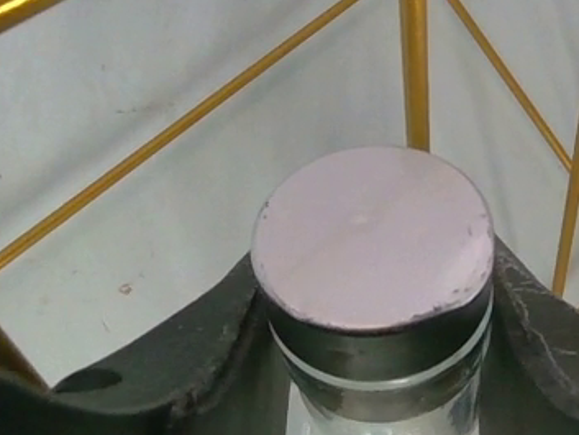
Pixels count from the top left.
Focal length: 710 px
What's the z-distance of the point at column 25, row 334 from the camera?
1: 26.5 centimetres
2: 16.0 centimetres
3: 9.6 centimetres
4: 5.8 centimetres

1

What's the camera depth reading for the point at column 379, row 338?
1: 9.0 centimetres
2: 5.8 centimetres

1

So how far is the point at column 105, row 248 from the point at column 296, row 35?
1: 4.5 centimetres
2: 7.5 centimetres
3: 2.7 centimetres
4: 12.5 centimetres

4

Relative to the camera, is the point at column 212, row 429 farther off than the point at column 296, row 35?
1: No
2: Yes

1

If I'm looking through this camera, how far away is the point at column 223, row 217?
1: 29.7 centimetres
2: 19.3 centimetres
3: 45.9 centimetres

1

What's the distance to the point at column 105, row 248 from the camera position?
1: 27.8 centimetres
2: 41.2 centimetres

1

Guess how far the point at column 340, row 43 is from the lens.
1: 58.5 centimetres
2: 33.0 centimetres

2

